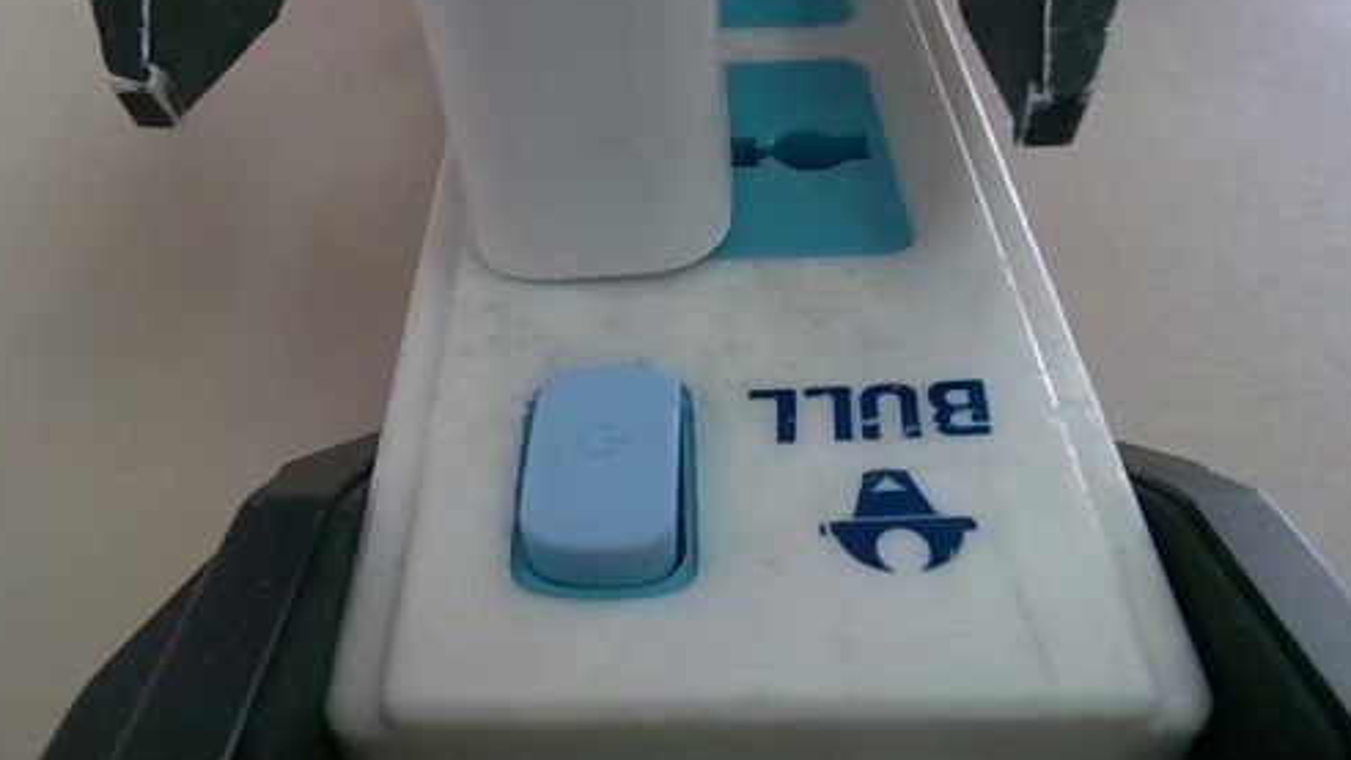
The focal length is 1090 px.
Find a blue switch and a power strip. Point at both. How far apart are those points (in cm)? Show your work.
Blue switch: at (599, 503), depth: about 7.3 cm
Power strip: at (924, 651), depth: about 6.9 cm
Difference in the image plane: about 2.3 cm
Depth difference = 7.3 - 6.9 = 0.4 cm
Distance = sqrt(difference in the image plane^2 + depth difference^2) = sqrt(2.3^2 + 0.4^2) = 2.3 cm
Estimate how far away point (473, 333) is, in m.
0.09
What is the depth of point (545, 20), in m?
0.08
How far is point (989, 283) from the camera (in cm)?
9.1
